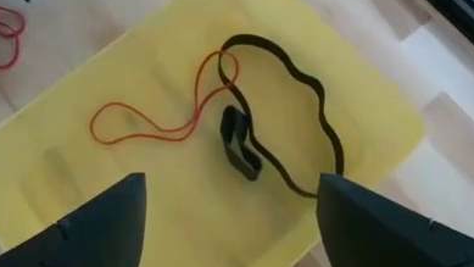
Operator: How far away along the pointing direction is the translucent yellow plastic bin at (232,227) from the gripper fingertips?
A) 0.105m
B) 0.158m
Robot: B
